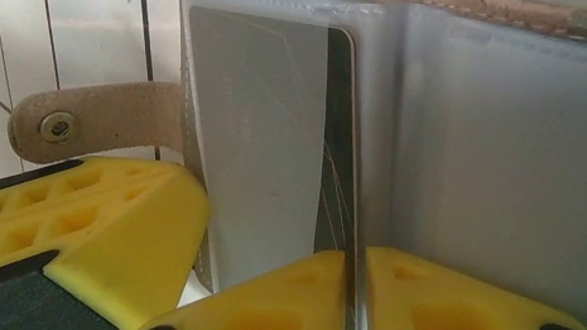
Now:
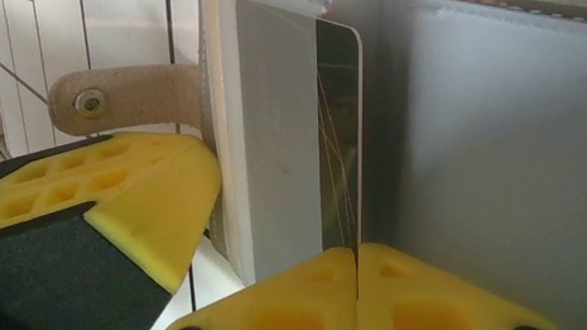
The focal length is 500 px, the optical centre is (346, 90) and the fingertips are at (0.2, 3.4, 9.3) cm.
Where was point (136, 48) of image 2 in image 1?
[110, 58]
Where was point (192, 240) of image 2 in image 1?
[176, 288]
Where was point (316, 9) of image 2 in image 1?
[319, 27]
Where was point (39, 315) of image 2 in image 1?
out of view
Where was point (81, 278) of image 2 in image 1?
out of view
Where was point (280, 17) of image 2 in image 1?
[276, 34]
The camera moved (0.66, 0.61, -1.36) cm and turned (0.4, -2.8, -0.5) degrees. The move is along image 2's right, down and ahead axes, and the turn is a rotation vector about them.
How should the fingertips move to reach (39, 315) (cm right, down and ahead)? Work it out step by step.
In image 1: out of view, so can't triangulate
Estimated depth: about 12.6 cm
Right of the camera = (x - centre x) * depth / focal length = (39 - 346) * 12.6 / 500 = -7.7 cm
Down from the camera = (y - centre y) * depth / focal length = (315 - 90) * 12.6 / 500 = 5.7 cm
Offset = (right, down, depth) - fingertips = (-7.7, 5.7, 12.6) - (0.2, 3.4, 9.3) = (-7.9, 2.3, 3.3) cm
Would closing now pinch that exact spot? no
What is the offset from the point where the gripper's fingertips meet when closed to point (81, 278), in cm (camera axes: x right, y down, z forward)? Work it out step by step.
In image 1: out of view, so can't triangulate
Estimated depth: about 12.7 cm
Right of the camera = (x - centre x) * depth / focal length = (81 - 346) * 12.7 / 500 = -6.7 cm
Down from the camera = (y - centre y) * depth / focal length = (278 - 90) * 12.7 / 500 = 4.8 cm
Offset = (right, down, depth) - fingertips = (-6.7, 4.8, 12.7) - (0.2, 3.4, 9.3) = (-6.9, 1.4, 3.4) cm
Would closing now pinch that exact spot? no
